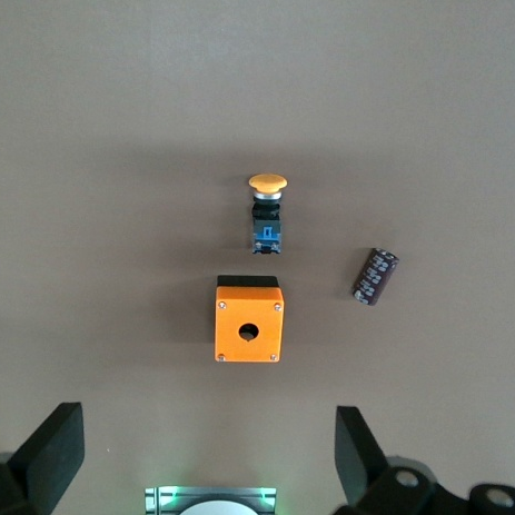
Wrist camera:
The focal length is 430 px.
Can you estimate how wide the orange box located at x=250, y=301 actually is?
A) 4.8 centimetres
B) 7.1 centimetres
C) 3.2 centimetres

B

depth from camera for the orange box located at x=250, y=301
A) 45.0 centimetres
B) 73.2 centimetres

A

